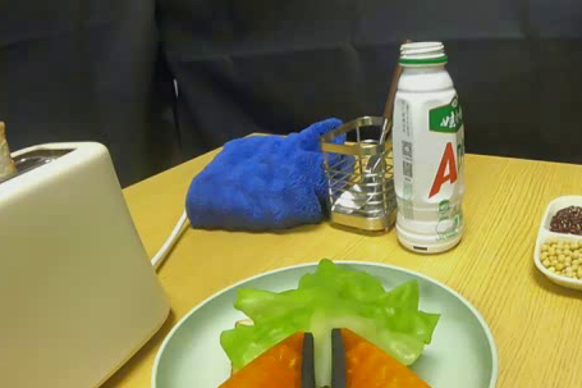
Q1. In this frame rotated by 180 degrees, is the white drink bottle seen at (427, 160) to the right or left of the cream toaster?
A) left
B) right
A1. A) left

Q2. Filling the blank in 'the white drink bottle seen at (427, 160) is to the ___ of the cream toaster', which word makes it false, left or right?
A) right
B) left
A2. B) left

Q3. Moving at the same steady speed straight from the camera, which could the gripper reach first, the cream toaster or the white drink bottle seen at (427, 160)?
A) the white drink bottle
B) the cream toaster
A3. B) the cream toaster

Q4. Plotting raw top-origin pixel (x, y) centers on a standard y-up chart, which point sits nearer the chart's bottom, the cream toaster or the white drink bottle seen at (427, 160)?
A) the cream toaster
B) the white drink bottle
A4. B) the white drink bottle

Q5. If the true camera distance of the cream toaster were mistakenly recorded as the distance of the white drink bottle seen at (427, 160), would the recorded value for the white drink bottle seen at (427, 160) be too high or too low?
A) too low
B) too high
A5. A) too low

